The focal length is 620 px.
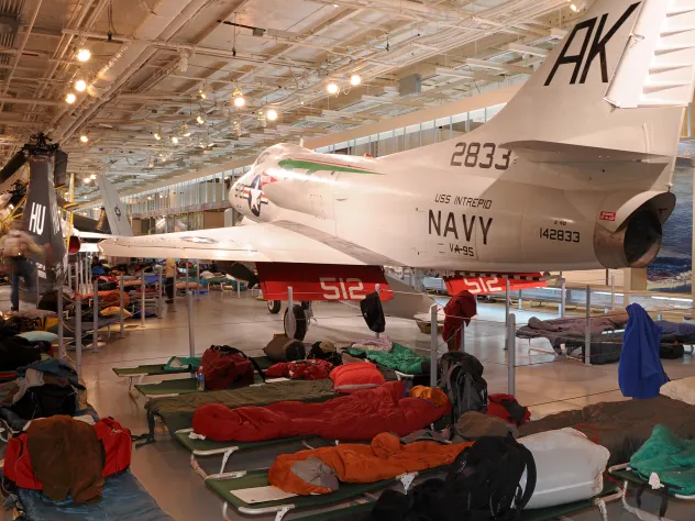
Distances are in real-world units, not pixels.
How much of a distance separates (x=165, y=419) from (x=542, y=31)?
10073 mm

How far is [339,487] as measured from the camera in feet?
11.9

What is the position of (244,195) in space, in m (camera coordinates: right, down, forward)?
(-1.97, -1.25, 11.84)

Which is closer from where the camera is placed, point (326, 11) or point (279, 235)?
point (279, 235)

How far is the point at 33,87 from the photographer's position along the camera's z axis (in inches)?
674

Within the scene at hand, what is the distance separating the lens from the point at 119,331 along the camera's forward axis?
37.1ft

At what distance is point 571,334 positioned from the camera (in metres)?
8.64

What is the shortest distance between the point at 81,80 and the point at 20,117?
939 cm

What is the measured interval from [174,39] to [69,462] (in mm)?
11271

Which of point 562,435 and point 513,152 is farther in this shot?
point 513,152

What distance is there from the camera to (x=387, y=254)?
8.05 meters

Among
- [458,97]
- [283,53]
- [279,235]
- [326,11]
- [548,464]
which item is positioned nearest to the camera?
[548,464]

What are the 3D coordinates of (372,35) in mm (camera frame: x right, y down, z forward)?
(521, -4716, 12894)

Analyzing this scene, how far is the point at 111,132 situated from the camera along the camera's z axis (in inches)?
888

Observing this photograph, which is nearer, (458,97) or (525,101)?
(525,101)

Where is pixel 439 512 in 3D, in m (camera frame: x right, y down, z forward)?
(0.46, 1.26, 3.06)

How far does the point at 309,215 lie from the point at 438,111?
733cm

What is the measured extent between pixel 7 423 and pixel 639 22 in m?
5.82

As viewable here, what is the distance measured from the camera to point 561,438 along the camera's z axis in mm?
3653

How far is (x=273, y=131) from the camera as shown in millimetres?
22533

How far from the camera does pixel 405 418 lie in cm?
470

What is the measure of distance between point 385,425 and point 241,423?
1071 mm

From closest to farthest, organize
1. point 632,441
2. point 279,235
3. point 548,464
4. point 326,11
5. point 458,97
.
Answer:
1. point 548,464
2. point 632,441
3. point 279,235
4. point 326,11
5. point 458,97
